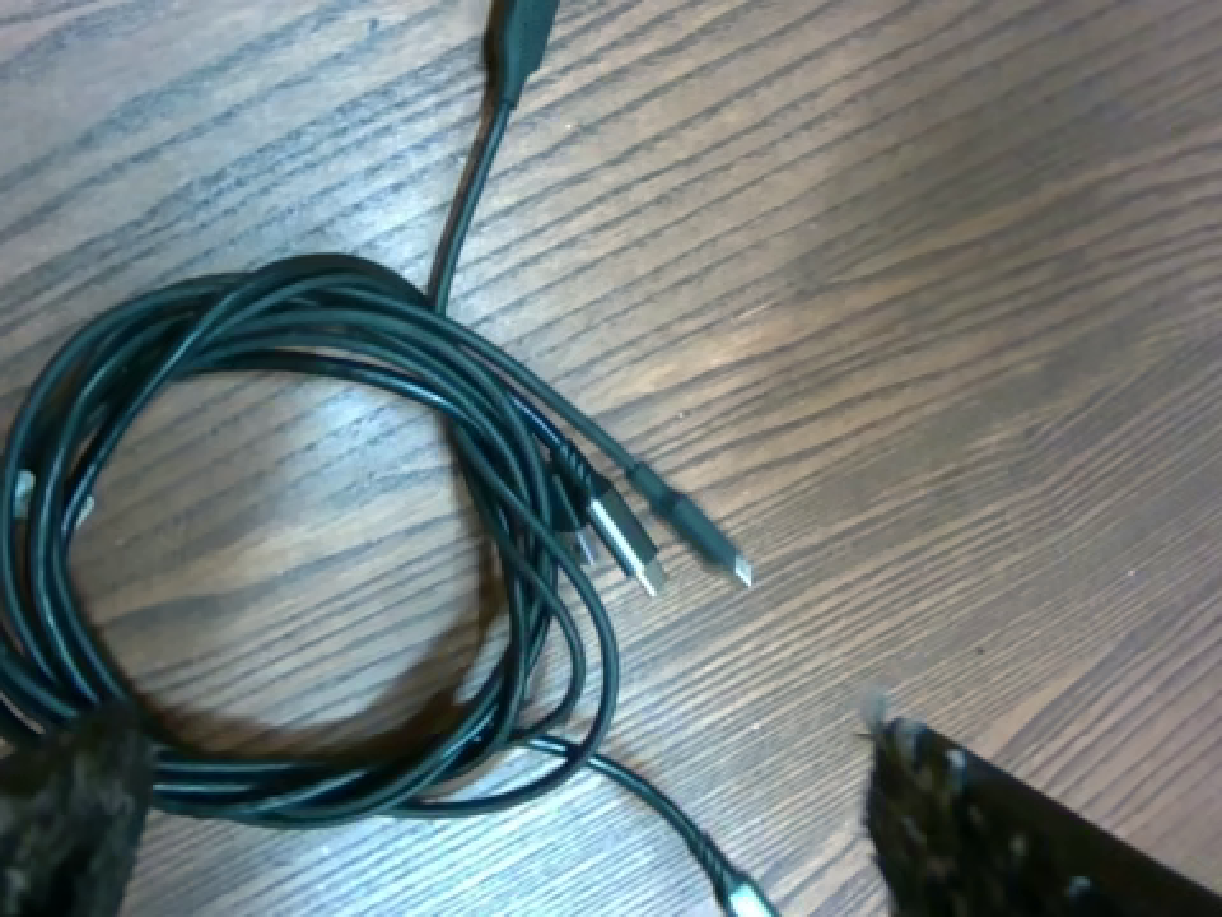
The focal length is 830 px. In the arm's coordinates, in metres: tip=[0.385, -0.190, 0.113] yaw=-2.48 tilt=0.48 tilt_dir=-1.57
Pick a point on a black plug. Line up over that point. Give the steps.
Black plug: pixel (518, 39)
Going straight down, the gripper lands at: (374, 554)
Offset right in the image ≈ 0.035 m
Offset up in the image ≈ 0.128 m
Image right, in the arm's axes = (cos(yaw), sin(yaw)) = (cos(-2.48), sin(-2.48)) = (-0.789, -0.614)
Image up, in the arm's axes = (-sin(yaw), cos(yaw)) = (0.614, -0.789)
Move = offset right × image right + offset up × image up = 0.035 × (-0.789, -0.614) + 0.128 × (0.614, -0.789) = (0.051, -0.122) m
New position = tip + move = (0.385, -0.190) + (0.051, -0.122) = (0.436, -0.312) m
Distance to move = √(0.051² + (-0.122)²) = 0.132 m
Lined up before moving (within 0.02 m)? 0.132 ≥ 0.02, so no
